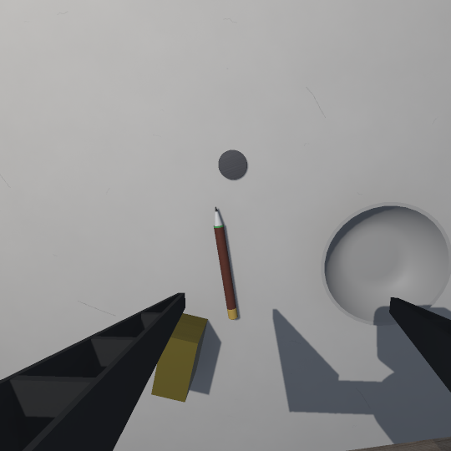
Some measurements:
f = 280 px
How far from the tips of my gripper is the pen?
Roughly 13.0 centimeters.
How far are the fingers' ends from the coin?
Looks like 14.9 centimeters.
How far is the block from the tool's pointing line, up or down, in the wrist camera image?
Go 9.5 centimeters down.
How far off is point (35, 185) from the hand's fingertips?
It's 26.4 centimeters.
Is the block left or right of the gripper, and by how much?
About 8.4 centimeters left, I think.
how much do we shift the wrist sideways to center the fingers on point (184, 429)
Estimate: 9.8 centimeters left.
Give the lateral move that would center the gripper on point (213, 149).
Close to 5.7 centimeters left.
